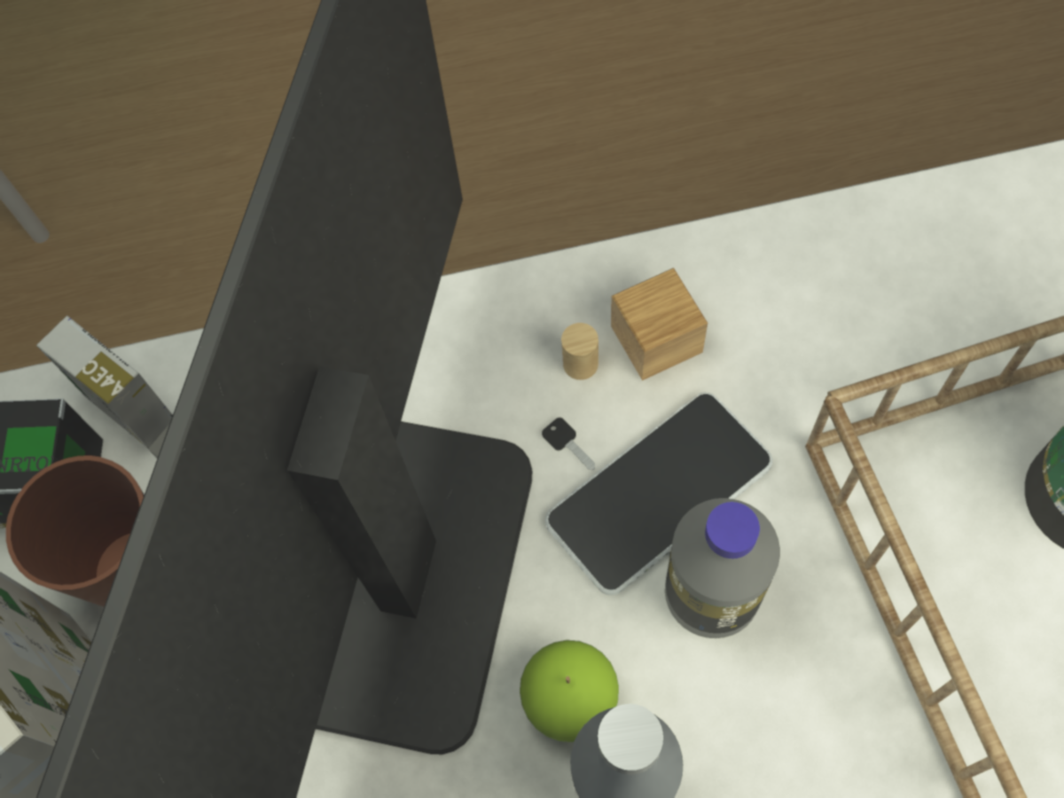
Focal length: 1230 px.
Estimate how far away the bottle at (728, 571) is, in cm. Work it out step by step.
True size ≈ 6.1 cm
Edges: (671, 549), (768, 587)
Size in the image = √((768 − 671)² + (587 − 549)²) = 104 px
Depth = focal length × true size / size in the image = 1230 × 6.1 / 104 = 72.1 cm
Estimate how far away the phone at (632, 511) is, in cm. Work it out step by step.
True size ≈ 15.4 cm
Edges: (573, 560), (741, 423)
Size in the image = √((741 − 573)² + (560 − 423)²) = 217 px
Depth = focal length × true size / size in the image = 1230 × 15.4 / 217 = 87.3 cm
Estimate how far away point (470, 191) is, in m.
2.032
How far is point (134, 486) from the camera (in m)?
0.762
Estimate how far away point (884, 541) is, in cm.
76.4
